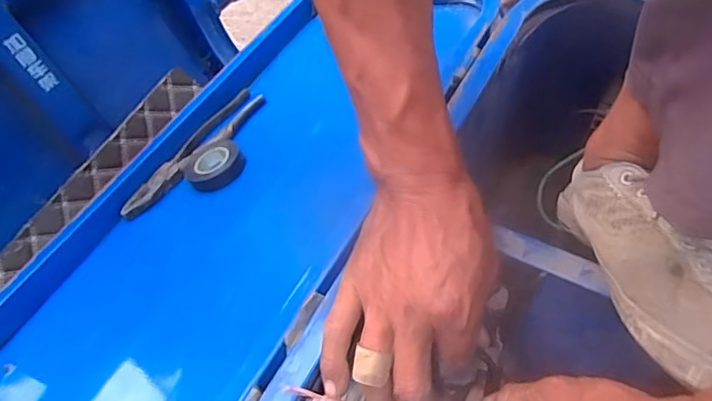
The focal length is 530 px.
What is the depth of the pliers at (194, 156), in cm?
59.0
